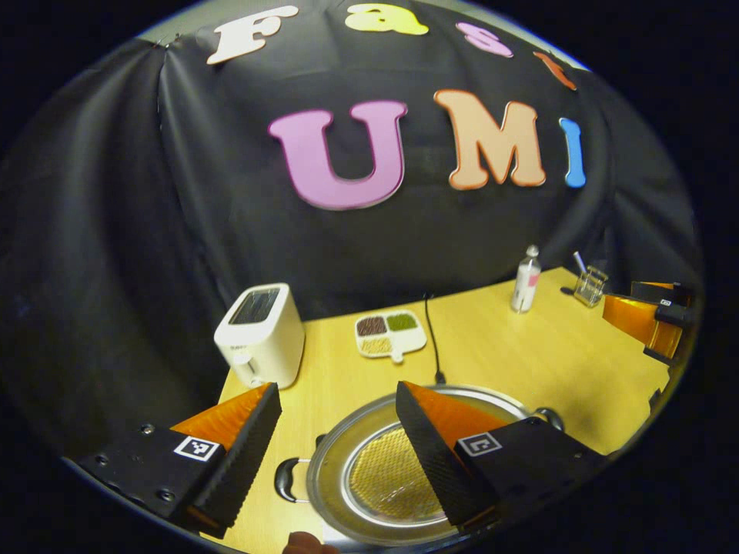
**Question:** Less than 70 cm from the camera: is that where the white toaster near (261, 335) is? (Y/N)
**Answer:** Y

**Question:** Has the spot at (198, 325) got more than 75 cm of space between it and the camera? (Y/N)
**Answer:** N

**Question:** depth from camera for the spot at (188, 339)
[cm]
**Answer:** 40.7 cm

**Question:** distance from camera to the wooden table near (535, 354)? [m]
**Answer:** 0.442 m

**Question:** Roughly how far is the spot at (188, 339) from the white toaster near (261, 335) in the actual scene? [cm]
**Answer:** 20.9 cm

